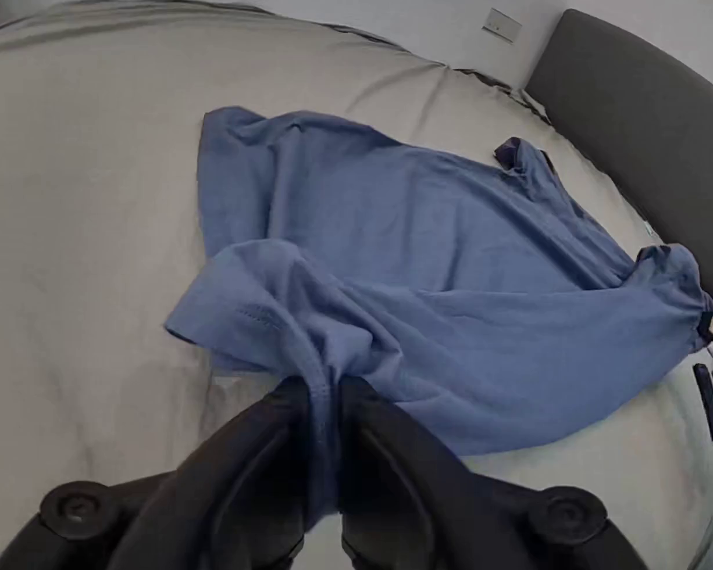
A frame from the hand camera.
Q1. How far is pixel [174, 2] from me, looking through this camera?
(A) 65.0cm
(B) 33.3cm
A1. (A) 65.0cm

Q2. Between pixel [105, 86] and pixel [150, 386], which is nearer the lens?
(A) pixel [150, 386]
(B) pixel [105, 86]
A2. (A) pixel [150, 386]

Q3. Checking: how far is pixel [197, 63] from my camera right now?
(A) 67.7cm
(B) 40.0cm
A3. (B) 40.0cm

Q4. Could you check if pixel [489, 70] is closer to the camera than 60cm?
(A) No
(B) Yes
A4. (A) No

